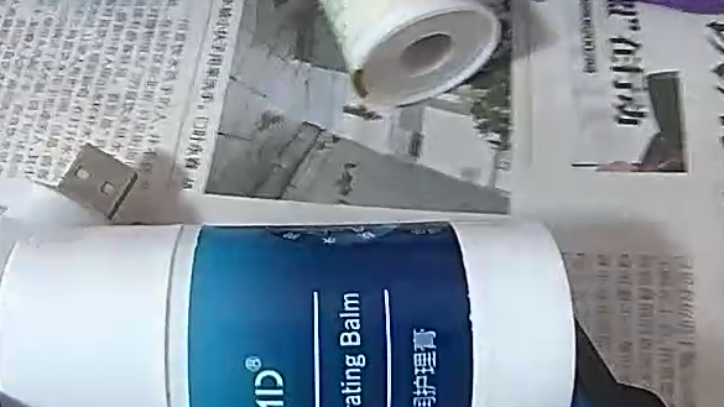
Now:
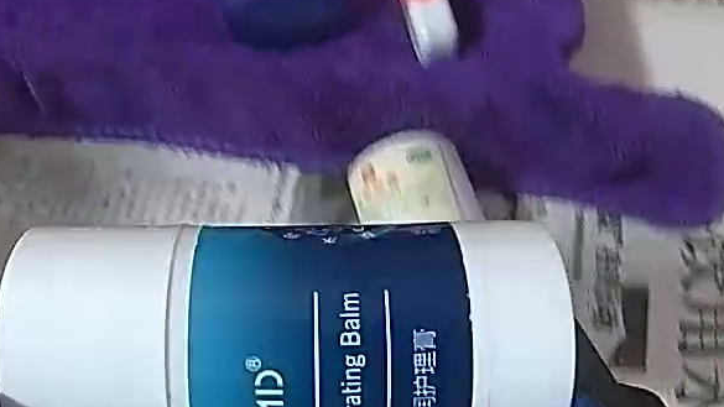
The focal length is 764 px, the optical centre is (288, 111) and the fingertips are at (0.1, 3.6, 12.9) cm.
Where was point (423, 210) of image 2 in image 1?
out of view
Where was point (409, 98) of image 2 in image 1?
out of view
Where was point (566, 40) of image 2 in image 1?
out of view
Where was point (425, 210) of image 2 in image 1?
out of view
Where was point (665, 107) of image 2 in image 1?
out of view
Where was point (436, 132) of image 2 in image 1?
out of view
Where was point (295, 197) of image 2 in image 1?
[246, 3]
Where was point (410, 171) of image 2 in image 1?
out of view
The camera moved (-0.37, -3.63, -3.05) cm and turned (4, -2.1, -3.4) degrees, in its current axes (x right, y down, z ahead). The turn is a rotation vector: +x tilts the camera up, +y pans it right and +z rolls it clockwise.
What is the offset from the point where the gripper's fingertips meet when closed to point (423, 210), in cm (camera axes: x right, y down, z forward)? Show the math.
Match in image 1: out of view, so can't triangulate
Estimated depth: about 16.8 cm
Right of the camera = (x - centre x) * depth / focal length = (423 - 288) * 16.8 / 764 = 3.0 cm
Down from the camera = (y - centre y) * depth / focal length = (210 - 111) * 16.8 / 764 = 2.2 cm
Offset = (right, down, depth) - fingertips = (3.0, 2.2, 16.8) - (0.1, 3.6, 12.9) = (2.9, -1.4, 3.9) cm
Is that point where the fingertips would close? no
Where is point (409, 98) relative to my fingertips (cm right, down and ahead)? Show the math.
Match in image 1: out of view, so can't triangulate
Estimated depth: about 17.4 cm
Right of the camera = (x - centre x) * depth / focal length = (409 - 288) * 17.4 / 764 = 2.8 cm
Down from the camera = (y - centre y) * depth / focal length = (98 - 111) * 17.4 / 764 = -0.3 cm
Offset = (right, down, depth) - fingertips = (2.8, -0.3, 17.4) - (0.1, 3.6, 12.9) = (2.7, -3.9, 4.5) cm
Is that point where the fingertips would close? no
